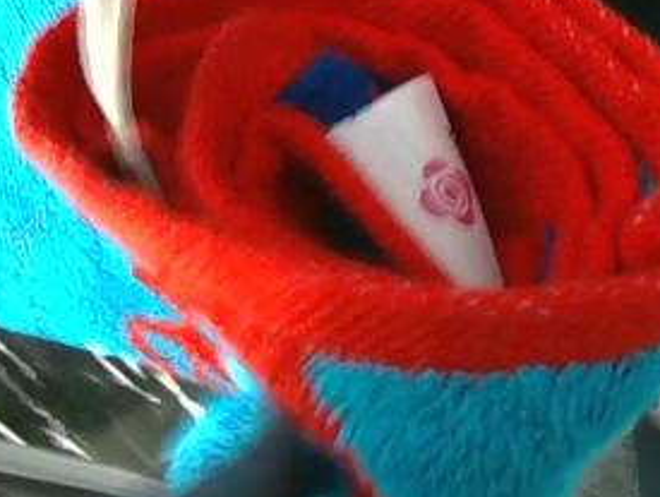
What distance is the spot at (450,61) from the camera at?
Somewhere near 12 centimeters.
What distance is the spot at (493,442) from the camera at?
Somewhere near 9 centimeters.
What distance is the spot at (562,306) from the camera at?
Somewhere near 9 centimeters.
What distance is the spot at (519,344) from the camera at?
Somewhere near 9 centimeters.
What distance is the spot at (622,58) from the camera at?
Somewhere near 11 centimeters.
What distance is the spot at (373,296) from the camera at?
Somewhere near 9 centimeters.
